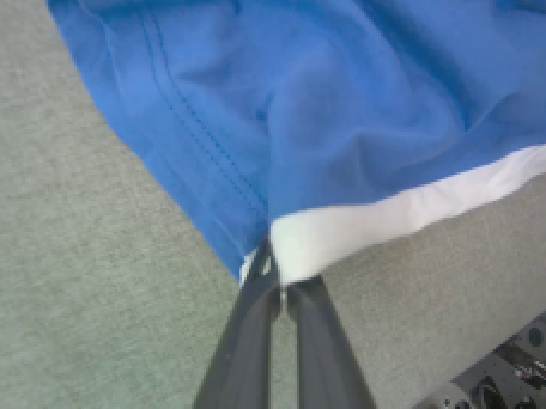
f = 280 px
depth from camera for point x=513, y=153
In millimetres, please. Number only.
133
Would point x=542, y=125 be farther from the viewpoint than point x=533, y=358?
No.
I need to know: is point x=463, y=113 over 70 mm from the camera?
Yes.
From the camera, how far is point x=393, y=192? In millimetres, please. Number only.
120
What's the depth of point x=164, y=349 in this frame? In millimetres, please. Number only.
104
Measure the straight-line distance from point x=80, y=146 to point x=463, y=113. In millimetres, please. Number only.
161
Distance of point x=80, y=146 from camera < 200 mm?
Yes.
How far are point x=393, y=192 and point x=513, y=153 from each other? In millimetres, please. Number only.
76
